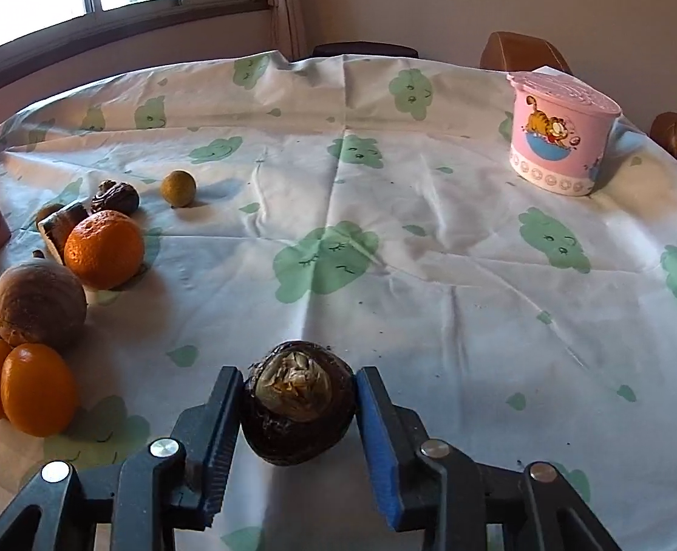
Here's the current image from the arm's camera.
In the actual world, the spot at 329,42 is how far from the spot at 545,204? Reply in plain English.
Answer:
roughly 2439 millimetres
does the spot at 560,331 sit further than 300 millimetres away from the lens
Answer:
no
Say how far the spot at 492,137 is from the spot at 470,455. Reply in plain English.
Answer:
Roughly 312 millimetres.
